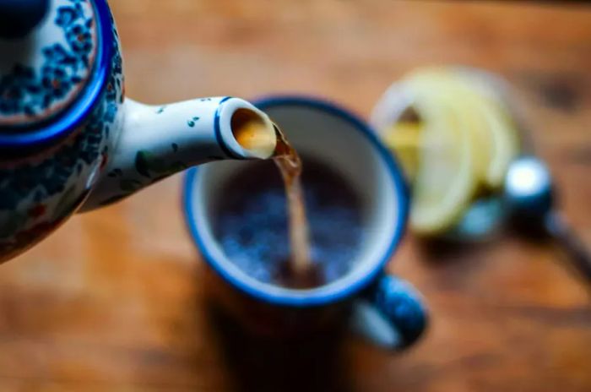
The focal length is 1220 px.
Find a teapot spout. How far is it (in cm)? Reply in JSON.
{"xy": [178, 143], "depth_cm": 36.4}
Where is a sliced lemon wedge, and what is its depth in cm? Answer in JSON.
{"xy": [451, 144], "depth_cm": 51.7}
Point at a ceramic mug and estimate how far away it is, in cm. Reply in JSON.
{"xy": [380, 242], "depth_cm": 45.7}
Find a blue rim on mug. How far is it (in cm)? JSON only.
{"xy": [360, 280], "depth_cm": 44.5}
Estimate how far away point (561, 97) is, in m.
0.543
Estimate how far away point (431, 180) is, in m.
0.520
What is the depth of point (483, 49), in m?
0.547
